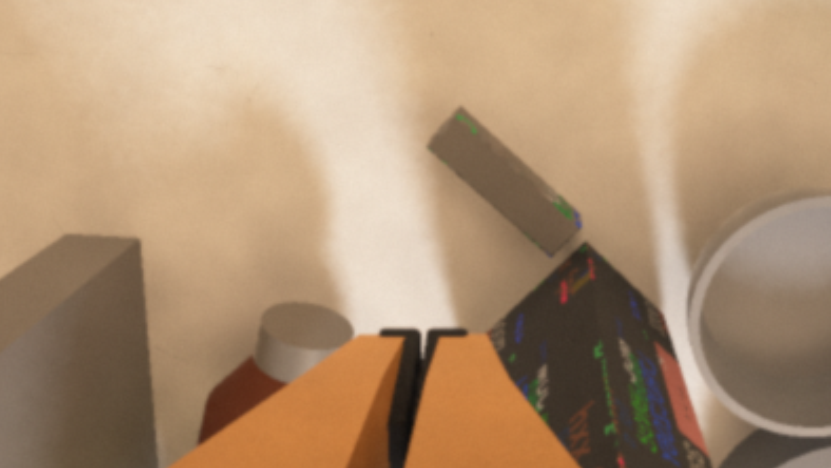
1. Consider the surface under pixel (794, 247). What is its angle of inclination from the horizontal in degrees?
0
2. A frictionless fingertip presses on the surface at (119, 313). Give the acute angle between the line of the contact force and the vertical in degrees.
90
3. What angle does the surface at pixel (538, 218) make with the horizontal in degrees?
0
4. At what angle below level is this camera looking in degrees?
68
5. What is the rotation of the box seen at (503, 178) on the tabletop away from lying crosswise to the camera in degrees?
41
